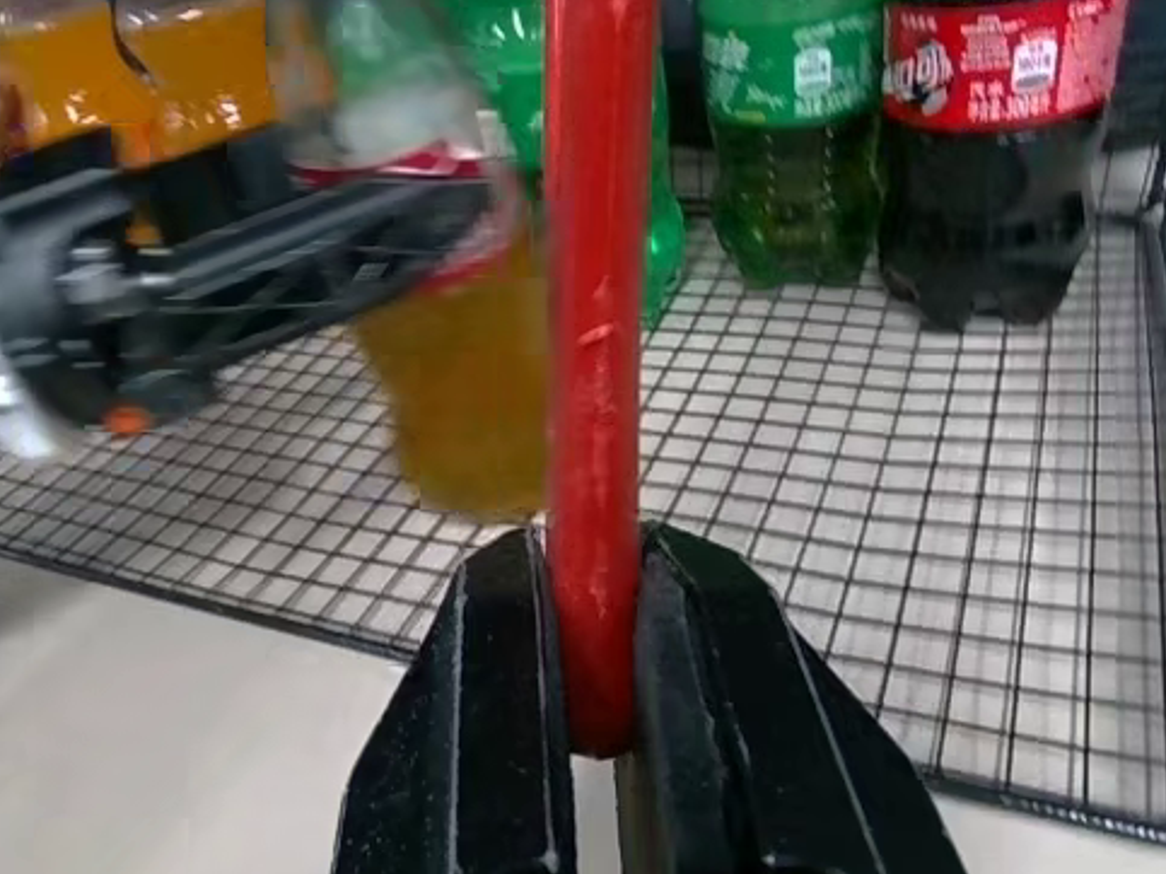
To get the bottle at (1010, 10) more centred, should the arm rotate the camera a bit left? No
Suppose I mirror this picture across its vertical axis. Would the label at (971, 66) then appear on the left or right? Left
